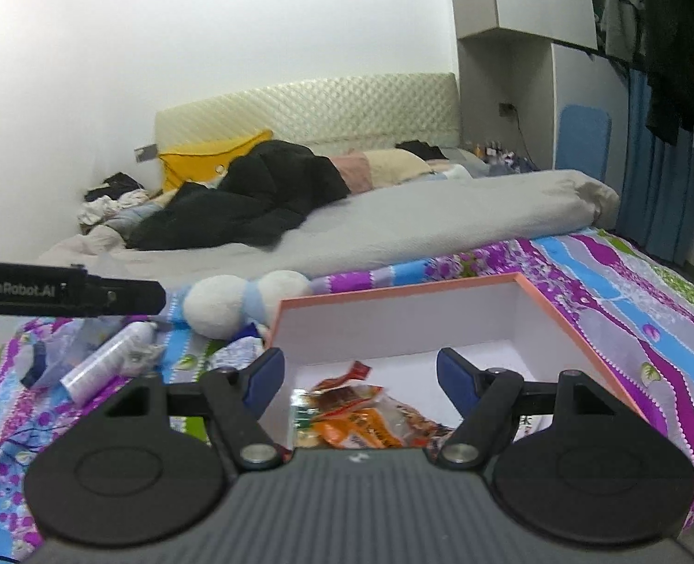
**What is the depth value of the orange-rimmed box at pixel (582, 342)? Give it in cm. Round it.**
30 centimeters.

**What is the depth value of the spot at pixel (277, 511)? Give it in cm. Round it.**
4 centimeters.

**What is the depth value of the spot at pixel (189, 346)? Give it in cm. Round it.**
56 centimeters.

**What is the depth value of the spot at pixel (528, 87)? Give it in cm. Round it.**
161 centimeters.

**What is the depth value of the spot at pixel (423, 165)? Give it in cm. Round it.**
120 centimeters.

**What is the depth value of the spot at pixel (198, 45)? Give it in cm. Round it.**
154 centimeters.

